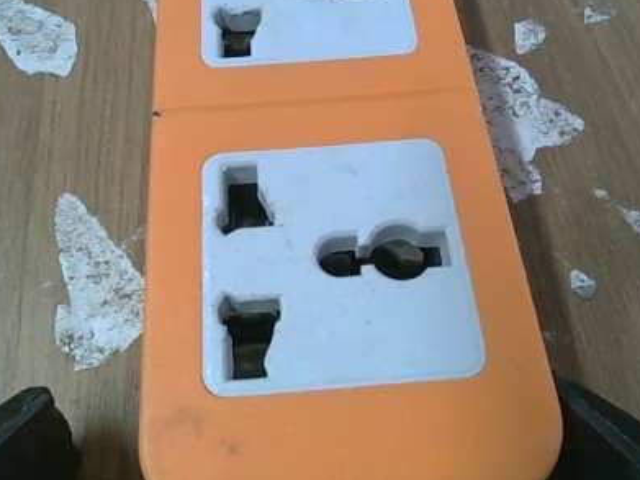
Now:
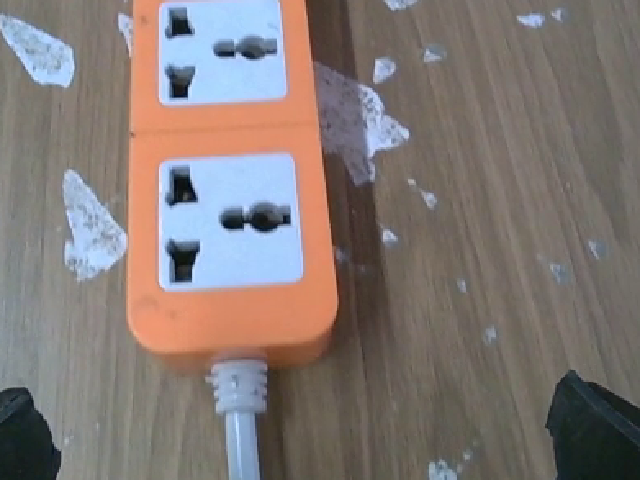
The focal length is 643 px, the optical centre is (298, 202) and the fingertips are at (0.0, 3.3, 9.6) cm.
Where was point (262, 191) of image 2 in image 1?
[391, 204]
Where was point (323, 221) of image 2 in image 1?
[510, 259]
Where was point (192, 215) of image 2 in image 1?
[264, 250]
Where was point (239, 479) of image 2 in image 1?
out of view
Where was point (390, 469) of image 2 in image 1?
out of view
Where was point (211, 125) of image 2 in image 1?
[292, 96]
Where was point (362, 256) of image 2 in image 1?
[545, 315]
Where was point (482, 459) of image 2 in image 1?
out of view
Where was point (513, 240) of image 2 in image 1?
out of view
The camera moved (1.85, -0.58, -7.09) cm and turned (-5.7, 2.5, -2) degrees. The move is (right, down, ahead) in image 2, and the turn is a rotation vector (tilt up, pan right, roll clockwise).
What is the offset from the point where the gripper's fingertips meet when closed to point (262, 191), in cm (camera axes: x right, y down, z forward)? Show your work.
Same point in image 1: (391, 204)
Lens distortion: small
Corrected for the turn = (391, 204) rotated by (5.7, -2.5, 2) degrees = (364, 143)
Disparity in x = 364 − 262 = 102 px
Pixels from centre = 364 − 298 = 66 px
Depth = (focal length × move right − pixels from centre × move ahead) ÷ disparity = (643 × 1.85 − 66 × (-7.09)) ÷ 102 = (1189.55 − (-467.94)) ÷ 102 = 1657.49 ÷ 102 = 16.2 cm
Right of the camera = (x − centre x) × depth ÷ focal length = (262 − 298) × 16.2 ÷ 643 = -0.9 cm
Down from the camera = (y − centre y) × depth ÷ focal length = (191 − 202) × 16.2 ÷ 643 = -0.3 cm
From the fingertips = (right, down, depth) − fingertips = (-0.9, -0.3, 16.2) − (0.0, 3.3, 9.6) = (-0.9, -3.6, 6.6) cm
Would closing now pinch that exact spot? no
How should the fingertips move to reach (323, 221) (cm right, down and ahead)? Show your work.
Same point in image 1: (510, 259)
Lens distortion: small
Corrected for the turn = (510, 259) rotated by (5.7, -2.5, 2) degrees = (477, 201)
Disparity in x = 477 − 323 = 154 px
Pixels from centre = 477 − 298 = 179 px
Depth = (focal length × move right − pixels from centre × move ahead) ÷ disparity = (643 × 1.85 − 179 × (-7.09)) ÷ 154 = (1189.55 − (-1269.11)) ÷ 154 = 2458.66 ÷ 154 = 16.0 cm
Right of the camera = (x − centre x) × depth ÷ focal length = (323 − 298) × 16.0 ÷ 643 = 0.6 cm
Down from the camera = (y − centre y) × depth ÷ focal length = (221 − 202) × 16.0 ÷ 643 = 0.5 cm
From the fingertips = (right, down, depth) − fingertips = (0.6, 0.5, 16.0) − (0.0, 3.3, 9.6) = (0.6, -2.8, 6.4) cm
Would closing now pinch that exact spot? no
